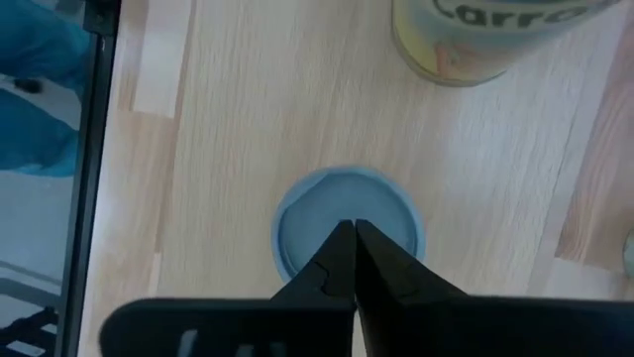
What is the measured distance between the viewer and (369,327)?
3.09 inches

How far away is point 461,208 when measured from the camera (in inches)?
6.29

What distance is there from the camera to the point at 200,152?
18.0cm

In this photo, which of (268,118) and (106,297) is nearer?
(268,118)

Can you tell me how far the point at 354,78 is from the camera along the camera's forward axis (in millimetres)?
163

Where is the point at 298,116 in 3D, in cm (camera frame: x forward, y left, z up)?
(16.9, 1.2, 3.4)

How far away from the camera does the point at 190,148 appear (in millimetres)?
180

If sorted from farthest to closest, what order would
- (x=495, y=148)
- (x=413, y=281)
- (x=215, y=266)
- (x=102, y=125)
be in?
(x=102, y=125)
(x=215, y=266)
(x=495, y=148)
(x=413, y=281)

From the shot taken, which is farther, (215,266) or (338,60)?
(215,266)

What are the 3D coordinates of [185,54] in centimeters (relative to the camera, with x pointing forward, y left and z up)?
(22.5, 9.5, 8.9)

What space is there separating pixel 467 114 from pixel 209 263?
0.16 meters

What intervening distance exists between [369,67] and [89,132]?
218mm

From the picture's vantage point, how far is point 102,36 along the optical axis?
0.762ft

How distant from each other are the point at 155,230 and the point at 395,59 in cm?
20.6

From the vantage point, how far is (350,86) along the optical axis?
16.3 centimetres

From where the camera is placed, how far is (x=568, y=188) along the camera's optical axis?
0.630 feet

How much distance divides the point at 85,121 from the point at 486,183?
0.906ft

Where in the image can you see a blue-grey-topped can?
[296, 233]
